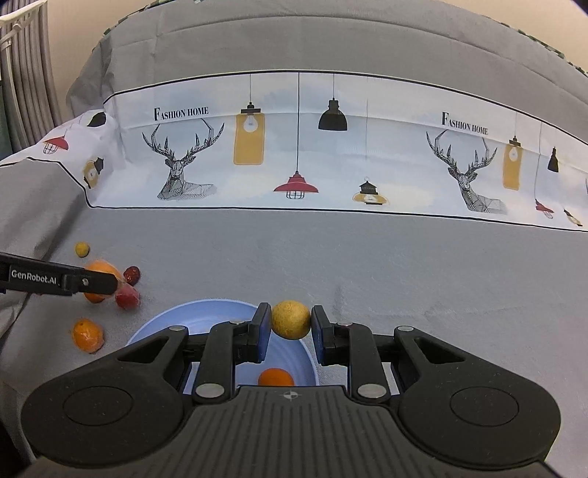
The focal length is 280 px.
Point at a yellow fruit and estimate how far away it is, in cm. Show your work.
Location: (290, 316)
Edges: (291, 300), (291, 339)
Span in pixels = 339 - 300 = 39 px
True span ~ 1.9 cm
Distance = focal length * true span / span in pixels = 280 * 1.9 / 39 = 13.6 cm
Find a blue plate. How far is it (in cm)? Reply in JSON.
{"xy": [290, 356], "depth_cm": 25.1}
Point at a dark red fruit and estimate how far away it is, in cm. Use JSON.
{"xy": [131, 274], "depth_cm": 33.2}
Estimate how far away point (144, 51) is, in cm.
43.2
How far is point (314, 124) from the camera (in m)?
0.51
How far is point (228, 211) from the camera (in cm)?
46.2
